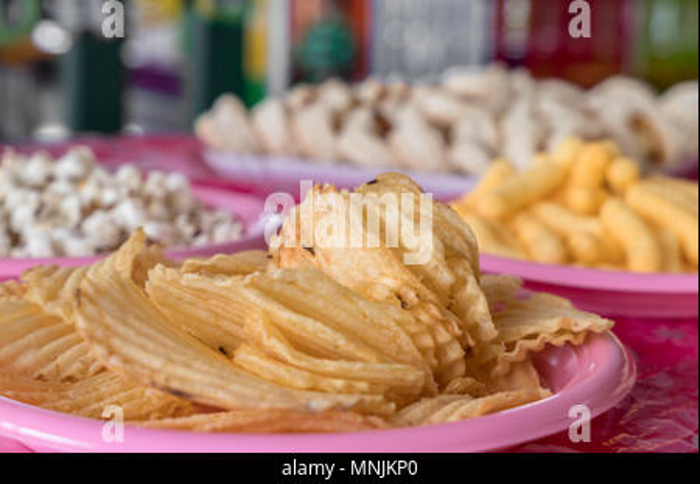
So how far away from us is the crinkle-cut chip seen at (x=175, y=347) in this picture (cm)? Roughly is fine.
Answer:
29
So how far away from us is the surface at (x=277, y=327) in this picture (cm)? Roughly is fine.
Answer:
29
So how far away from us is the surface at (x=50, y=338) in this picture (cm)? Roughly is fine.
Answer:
30
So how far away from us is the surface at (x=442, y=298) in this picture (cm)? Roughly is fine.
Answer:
30
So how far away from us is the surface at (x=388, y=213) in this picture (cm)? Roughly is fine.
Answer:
30
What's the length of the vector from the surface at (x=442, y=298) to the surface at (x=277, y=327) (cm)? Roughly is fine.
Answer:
4
